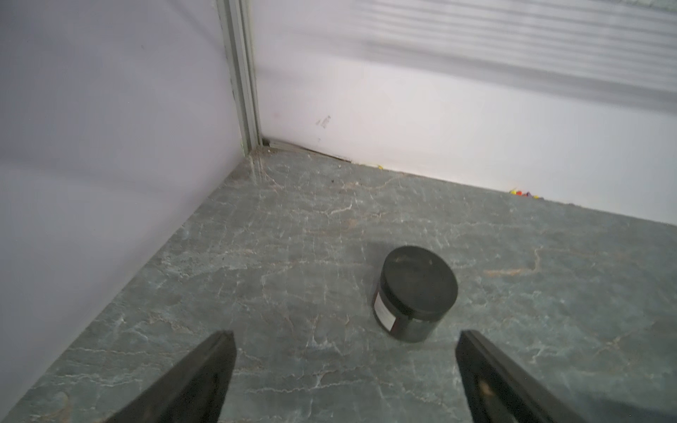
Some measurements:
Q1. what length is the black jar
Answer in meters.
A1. 0.084

